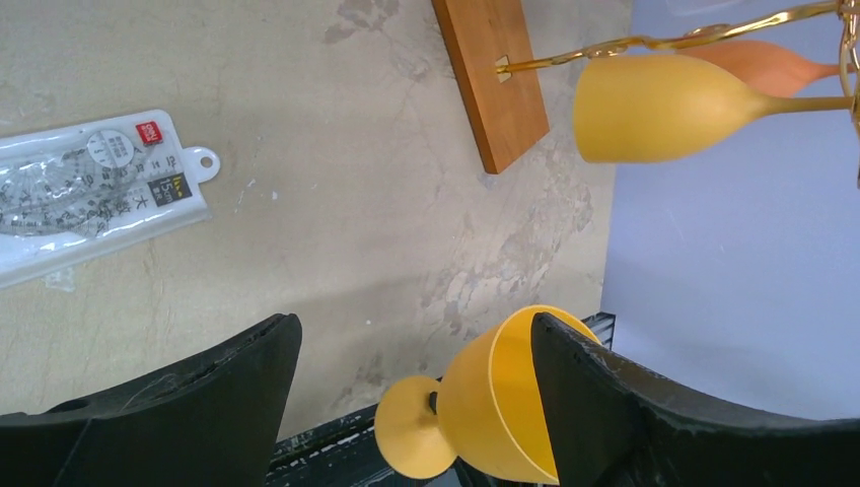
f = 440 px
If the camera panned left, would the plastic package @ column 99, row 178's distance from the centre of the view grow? no
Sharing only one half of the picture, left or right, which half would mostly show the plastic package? left
